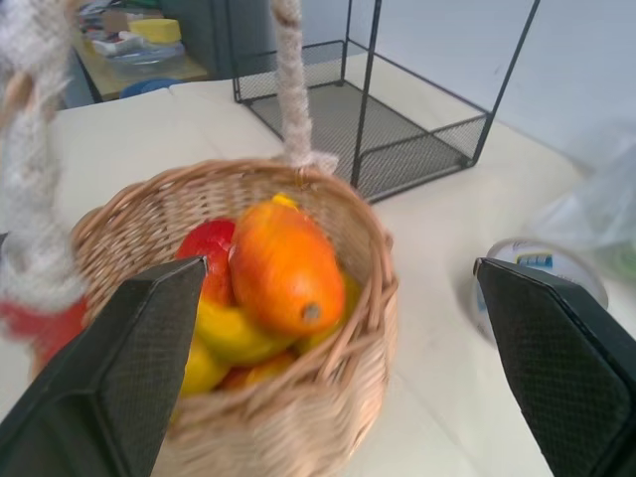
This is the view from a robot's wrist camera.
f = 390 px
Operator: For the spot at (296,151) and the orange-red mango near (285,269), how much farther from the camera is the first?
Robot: 7.6 cm
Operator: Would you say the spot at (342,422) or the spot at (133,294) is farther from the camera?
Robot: The spot at (342,422)
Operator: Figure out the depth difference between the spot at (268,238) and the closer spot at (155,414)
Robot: 13.1 cm
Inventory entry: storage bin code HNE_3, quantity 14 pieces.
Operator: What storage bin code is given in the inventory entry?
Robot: HNE_3
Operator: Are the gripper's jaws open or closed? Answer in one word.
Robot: Open
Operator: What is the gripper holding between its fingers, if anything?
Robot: The gripper is not holding anything between its fingers.
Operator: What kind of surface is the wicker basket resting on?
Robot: A cream-coloured tabletop
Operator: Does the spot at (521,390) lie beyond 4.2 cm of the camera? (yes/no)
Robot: Yes
